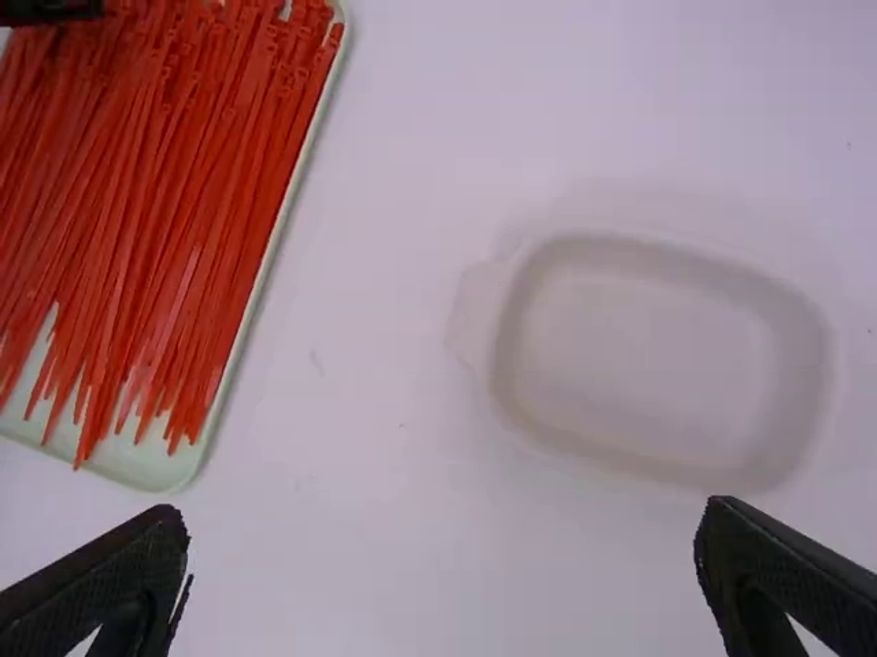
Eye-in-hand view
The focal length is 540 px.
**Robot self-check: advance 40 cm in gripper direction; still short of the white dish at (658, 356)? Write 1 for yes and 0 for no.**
0

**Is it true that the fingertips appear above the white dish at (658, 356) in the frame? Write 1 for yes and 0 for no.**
0

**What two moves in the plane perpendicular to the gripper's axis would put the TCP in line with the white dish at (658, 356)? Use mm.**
Right by 135 mm, down by 87 mm

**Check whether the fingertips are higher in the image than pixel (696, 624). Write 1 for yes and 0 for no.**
1

